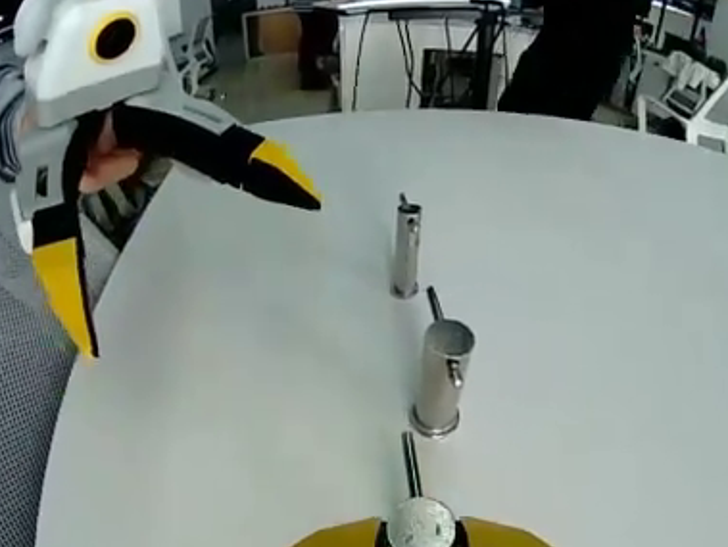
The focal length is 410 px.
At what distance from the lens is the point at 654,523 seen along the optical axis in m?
0.136

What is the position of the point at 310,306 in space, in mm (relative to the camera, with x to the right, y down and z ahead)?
(-34, 20, 259)

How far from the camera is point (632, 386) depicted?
0.200 m

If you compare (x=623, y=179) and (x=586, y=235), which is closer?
(x=586, y=235)

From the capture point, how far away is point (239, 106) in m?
3.142

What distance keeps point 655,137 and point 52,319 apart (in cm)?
88.7

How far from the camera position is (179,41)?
10.054ft

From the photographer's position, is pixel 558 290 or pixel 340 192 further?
pixel 340 192

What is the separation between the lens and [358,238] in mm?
312

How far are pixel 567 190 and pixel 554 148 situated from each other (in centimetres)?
12.0

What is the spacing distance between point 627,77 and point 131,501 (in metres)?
4.731

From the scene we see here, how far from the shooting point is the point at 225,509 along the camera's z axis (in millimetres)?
159

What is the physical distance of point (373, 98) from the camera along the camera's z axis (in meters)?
2.001

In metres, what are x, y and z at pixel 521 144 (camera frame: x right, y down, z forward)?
(0.191, -0.167, 0.465)

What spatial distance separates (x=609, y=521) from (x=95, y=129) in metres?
0.329

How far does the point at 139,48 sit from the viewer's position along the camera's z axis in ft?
0.528

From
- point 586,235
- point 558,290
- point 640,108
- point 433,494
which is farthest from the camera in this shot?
point 640,108

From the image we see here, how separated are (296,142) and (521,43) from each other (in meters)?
1.793

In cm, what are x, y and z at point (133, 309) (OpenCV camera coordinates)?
(-17.1, 2.0, 26.6)

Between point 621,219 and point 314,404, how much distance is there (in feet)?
1.099

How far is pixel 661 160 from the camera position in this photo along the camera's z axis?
0.490m

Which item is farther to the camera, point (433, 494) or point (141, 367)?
point (141, 367)

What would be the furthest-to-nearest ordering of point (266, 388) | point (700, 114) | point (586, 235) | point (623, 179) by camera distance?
1. point (700, 114)
2. point (623, 179)
3. point (586, 235)
4. point (266, 388)
